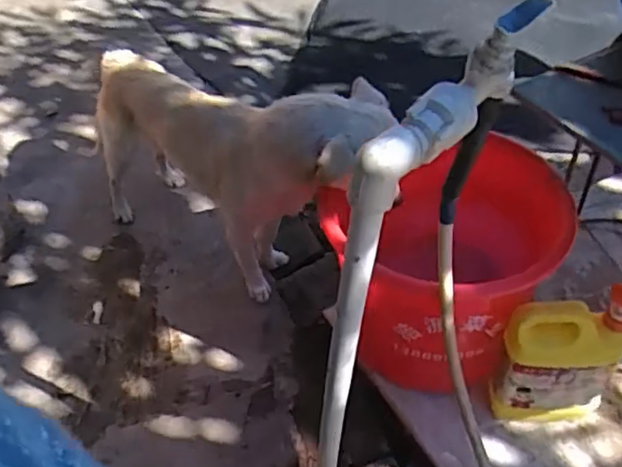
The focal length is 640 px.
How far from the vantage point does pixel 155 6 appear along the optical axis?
2018 mm

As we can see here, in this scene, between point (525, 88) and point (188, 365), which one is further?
point (188, 365)

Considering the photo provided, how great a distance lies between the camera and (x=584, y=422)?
0.885 metres

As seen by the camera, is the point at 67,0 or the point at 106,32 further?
the point at 67,0

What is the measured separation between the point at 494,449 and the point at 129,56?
0.838 m

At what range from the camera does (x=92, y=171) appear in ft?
4.719

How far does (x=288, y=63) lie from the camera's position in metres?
1.771

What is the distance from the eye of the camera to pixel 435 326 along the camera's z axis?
0.798 m

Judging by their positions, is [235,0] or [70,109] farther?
[235,0]

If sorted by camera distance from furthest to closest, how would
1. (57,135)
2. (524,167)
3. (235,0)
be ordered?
(235,0), (57,135), (524,167)

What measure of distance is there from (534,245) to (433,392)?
0.266m

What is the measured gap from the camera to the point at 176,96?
0.974 metres

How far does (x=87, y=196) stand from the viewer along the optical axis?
4.456ft

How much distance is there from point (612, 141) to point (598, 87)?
0.068 meters

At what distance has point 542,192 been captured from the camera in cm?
80.9

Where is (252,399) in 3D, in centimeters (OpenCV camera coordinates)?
(-9.1, 25.6, 98.8)

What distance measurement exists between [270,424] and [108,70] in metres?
0.636

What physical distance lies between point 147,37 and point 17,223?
0.820 m

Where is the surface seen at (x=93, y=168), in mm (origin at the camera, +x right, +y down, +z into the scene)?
(-491, -148, 1444)

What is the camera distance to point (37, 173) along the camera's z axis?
1.443 metres

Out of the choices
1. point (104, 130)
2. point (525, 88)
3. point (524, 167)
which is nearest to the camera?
point (525, 88)

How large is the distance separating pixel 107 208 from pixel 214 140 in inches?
17.27

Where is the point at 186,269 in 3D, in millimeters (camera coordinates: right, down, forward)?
(-230, 67, 1182)
